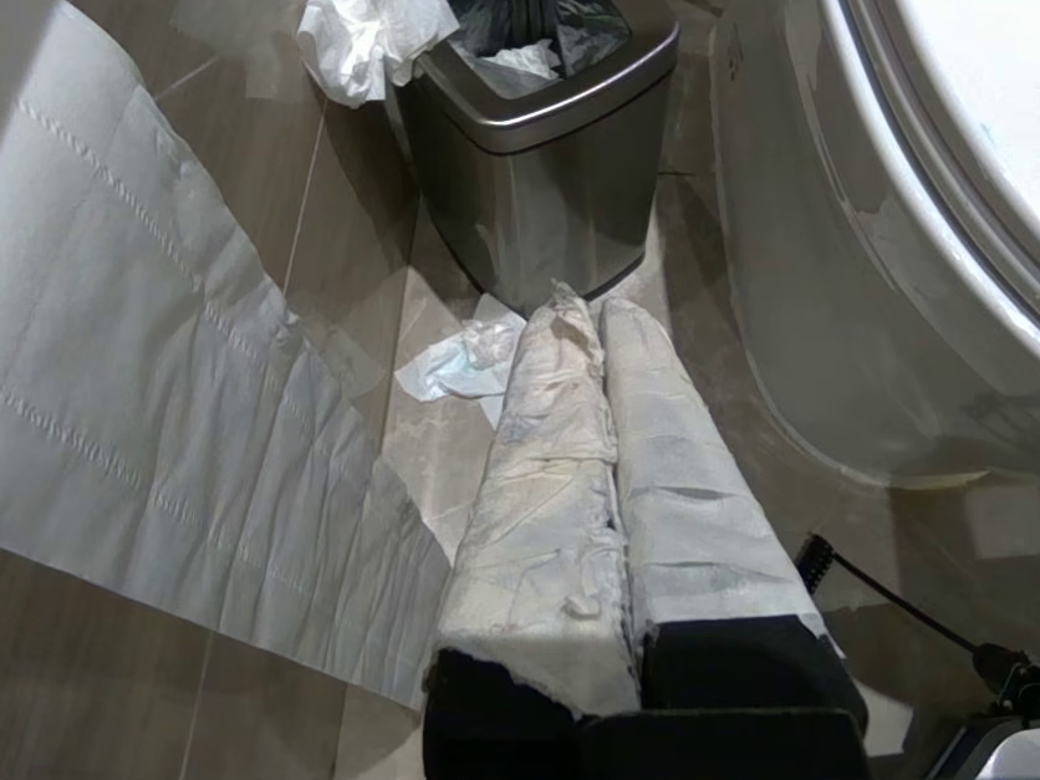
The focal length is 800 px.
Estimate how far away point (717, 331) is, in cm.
76.9
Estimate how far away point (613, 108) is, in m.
0.539
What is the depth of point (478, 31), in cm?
69.1
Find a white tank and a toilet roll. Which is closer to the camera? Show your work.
White tank: at (1010, 74), depth ≈ 32.6 cm
Toilet roll: at (21, 370), depth ≈ 15.0 cm
Depths: 15.0 < 32.6
Answer: toilet roll
